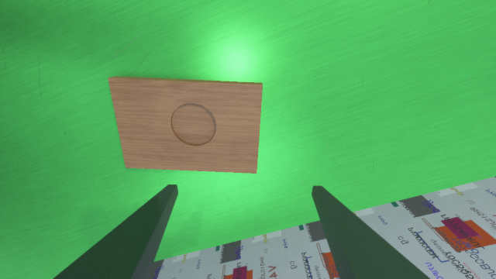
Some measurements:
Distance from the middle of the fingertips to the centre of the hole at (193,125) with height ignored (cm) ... 5.8
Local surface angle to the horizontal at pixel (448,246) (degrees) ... 90
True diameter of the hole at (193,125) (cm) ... 4.8
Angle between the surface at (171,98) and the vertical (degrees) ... 90
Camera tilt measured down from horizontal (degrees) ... 67
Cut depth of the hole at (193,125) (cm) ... 0.4
